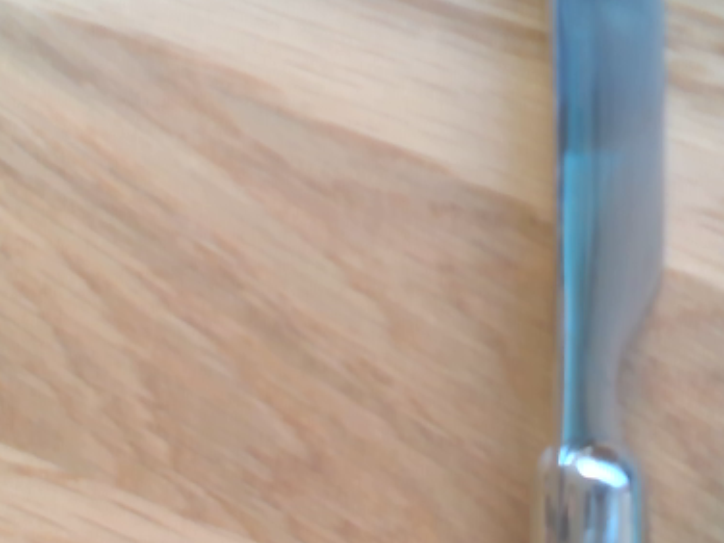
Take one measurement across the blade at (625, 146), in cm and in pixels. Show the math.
Physical span ≈ 1.2 cm
Edge pixels: (559, 148), (661, 145)
Span in pixels = √((661 − 559)² + (148 − 145)²) = 102 px
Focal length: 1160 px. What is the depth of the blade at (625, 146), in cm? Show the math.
Distance = focal length × physical span / span in pixels = 1160 × 1.2 / 102 = 13.6 cm
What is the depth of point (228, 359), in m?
0.143
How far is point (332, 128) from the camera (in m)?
0.142
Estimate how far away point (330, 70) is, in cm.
14.1
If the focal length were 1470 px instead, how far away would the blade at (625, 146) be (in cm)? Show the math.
Distance = focal length × physical span / span in pixels = 1470 × 1.2 / 102 = 17.3 cm
